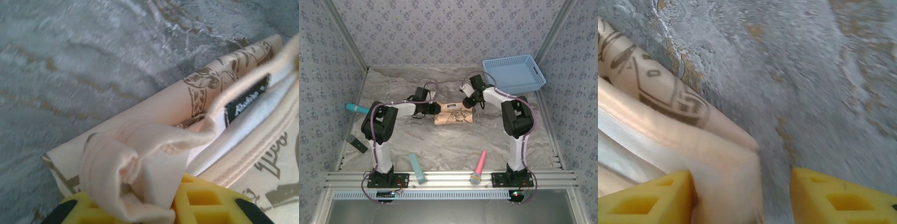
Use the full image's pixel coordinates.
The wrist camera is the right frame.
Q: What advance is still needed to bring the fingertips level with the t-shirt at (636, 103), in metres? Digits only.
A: 0.008
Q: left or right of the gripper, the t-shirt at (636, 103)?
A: left
